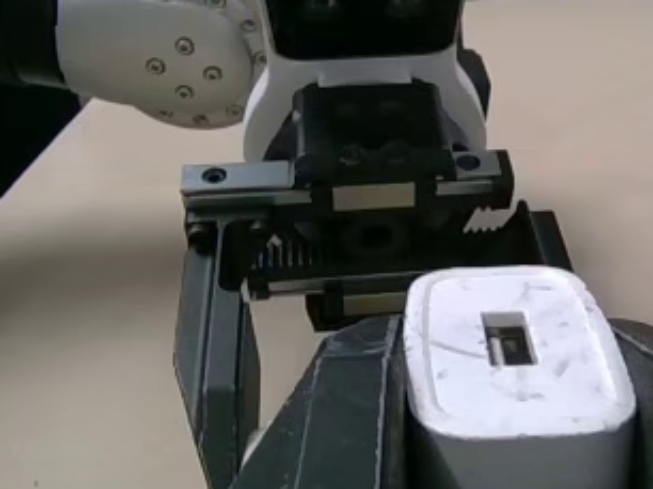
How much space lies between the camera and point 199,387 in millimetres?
159

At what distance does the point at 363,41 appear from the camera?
0.588ft

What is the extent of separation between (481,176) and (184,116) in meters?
0.131

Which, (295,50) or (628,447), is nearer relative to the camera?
(628,447)

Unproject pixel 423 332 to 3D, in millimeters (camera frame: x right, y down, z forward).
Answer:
(10, 9, 85)

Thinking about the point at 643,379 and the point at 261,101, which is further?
the point at 261,101

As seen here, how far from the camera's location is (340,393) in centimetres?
7.5

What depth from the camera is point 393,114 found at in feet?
0.613

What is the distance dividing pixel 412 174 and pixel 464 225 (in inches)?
0.87

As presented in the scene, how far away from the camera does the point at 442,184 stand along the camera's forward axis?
18.4cm

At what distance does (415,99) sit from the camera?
0.188 m

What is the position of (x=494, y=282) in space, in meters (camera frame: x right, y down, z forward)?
(0.019, 0.004, 0.093)

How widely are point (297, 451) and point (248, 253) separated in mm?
126

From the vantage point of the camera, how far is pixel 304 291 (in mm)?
202

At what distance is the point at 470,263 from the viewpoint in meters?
0.197

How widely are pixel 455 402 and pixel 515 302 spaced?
1.8 centimetres

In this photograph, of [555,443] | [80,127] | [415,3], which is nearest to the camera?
[555,443]

